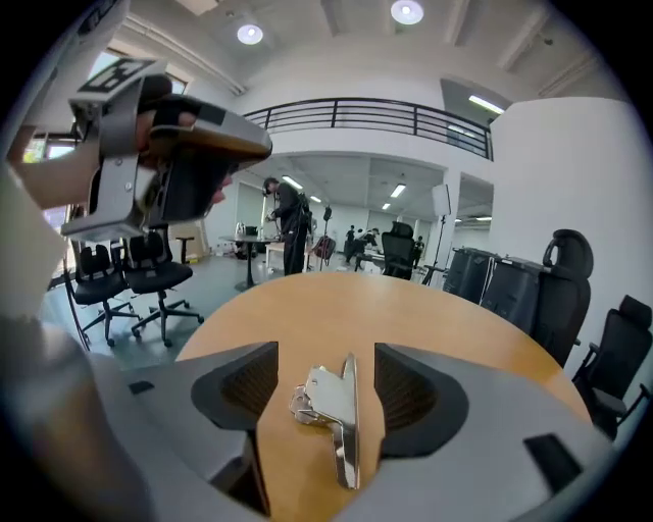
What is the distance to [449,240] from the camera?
218.1 centimetres

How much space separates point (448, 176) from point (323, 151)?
7.491 ft

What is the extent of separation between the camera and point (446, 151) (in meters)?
1.936

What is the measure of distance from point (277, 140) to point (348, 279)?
3512 mm

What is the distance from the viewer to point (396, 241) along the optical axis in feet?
5.641

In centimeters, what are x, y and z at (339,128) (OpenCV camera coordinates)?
(27.0, -253.6, 232.5)

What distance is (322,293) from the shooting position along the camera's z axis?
52.8 centimetres

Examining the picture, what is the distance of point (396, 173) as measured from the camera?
3151 mm

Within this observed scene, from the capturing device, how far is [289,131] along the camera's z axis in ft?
8.401

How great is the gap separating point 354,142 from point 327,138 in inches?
20.82

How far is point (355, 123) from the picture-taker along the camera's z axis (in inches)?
92.02

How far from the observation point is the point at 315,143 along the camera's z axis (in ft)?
8.187

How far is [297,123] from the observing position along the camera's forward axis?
8.305 feet

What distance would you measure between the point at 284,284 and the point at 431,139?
3.375 metres

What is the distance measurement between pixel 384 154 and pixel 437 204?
4.220 ft

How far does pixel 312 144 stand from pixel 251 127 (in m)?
3.292

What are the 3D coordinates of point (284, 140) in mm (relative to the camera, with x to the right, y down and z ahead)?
(-831, -2574, 2621)

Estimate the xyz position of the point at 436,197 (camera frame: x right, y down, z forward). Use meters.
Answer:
(1.556, -0.954, 1.792)
